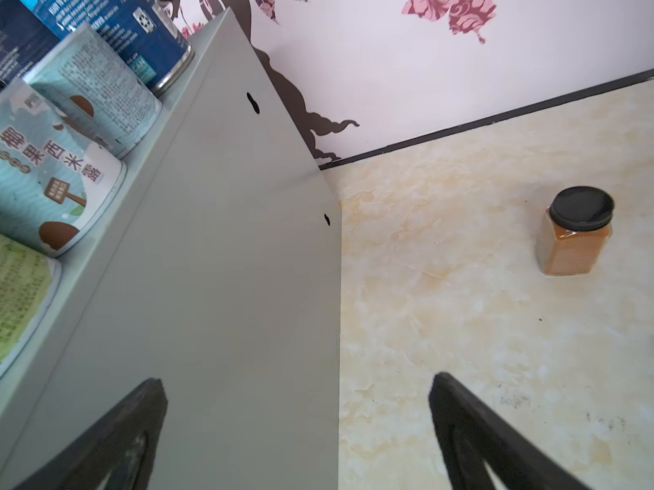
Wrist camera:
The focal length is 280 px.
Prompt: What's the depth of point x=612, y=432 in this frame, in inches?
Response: That's 11.4 in.

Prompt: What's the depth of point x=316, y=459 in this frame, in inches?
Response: That's 12.1 in.

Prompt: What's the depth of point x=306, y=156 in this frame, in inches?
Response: That's 16.8 in.

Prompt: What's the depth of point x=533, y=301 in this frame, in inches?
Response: That's 14.2 in.

